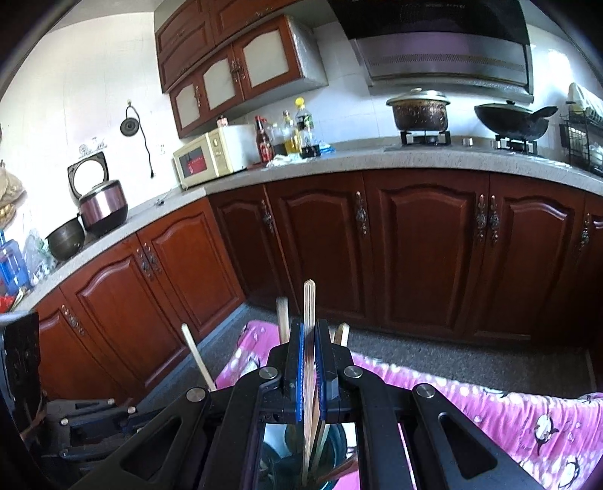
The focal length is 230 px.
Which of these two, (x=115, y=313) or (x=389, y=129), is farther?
(x=389, y=129)

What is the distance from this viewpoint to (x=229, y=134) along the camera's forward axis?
3.617ft

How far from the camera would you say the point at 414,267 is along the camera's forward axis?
2.442 feet

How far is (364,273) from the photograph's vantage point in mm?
868

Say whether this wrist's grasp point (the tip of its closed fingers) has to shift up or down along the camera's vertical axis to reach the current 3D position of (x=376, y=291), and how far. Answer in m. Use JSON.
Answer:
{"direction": "down", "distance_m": 0.057}

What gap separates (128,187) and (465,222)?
5.617 ft

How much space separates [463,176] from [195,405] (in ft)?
2.372

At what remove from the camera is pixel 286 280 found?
111.0 centimetres

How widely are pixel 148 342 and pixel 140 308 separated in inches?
6.61

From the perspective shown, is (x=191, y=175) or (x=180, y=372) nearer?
(x=180, y=372)

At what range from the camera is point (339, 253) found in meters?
0.879

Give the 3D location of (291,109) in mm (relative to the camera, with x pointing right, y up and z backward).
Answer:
(-72, 952, -1160)

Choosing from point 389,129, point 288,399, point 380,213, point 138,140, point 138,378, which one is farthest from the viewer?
point 138,140

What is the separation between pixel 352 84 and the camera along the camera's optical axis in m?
0.924

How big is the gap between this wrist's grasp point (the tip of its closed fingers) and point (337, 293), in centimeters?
88.0

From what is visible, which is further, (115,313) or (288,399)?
(115,313)

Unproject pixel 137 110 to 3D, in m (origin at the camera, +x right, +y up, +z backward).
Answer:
(-1.124, 1.066, -0.985)

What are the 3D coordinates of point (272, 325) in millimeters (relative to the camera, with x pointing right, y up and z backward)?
(-58, -107, -422)

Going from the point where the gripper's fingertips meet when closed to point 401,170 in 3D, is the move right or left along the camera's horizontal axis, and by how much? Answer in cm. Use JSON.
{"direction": "right", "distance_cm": 28.4}

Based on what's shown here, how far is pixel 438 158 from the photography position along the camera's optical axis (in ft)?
1.665

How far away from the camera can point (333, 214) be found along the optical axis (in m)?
0.800

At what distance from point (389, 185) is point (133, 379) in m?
1.318

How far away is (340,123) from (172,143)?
117.0 centimetres

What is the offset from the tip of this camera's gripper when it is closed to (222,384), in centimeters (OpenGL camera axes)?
(-15.1, -17.7, -24.1)

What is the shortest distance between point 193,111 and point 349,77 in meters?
0.996

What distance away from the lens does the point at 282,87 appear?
0.897m

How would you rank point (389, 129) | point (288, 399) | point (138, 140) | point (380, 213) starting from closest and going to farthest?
1. point (288, 399)
2. point (380, 213)
3. point (389, 129)
4. point (138, 140)
